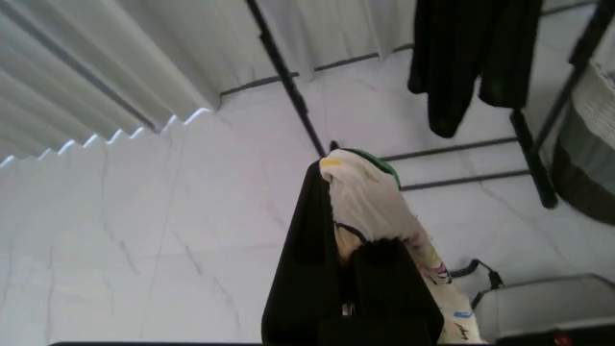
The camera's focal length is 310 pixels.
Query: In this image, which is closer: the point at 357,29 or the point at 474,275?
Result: The point at 474,275, I think.
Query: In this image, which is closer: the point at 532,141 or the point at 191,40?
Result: The point at 532,141, I think.
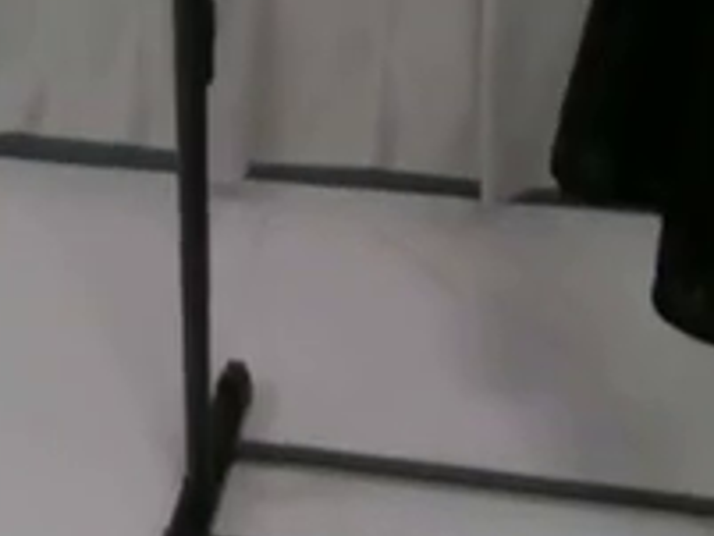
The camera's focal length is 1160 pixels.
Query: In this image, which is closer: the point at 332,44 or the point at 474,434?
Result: The point at 474,434, I think.
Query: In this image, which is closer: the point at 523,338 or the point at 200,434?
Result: The point at 200,434, I think.
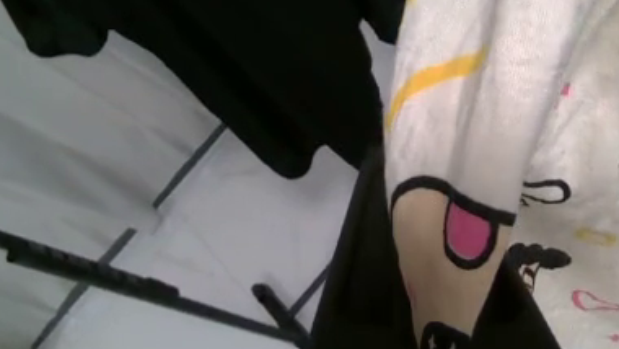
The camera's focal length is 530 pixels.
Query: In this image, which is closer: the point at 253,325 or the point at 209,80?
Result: The point at 209,80, I think.
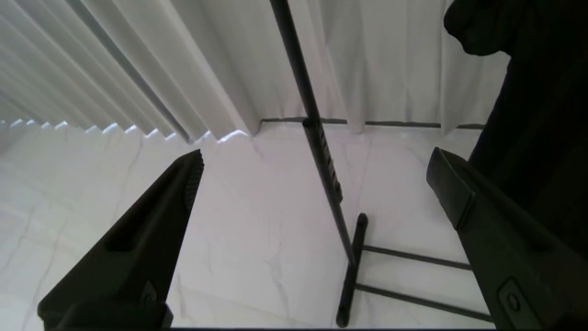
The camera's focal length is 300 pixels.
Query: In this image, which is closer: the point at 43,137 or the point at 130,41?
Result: The point at 130,41, I think.
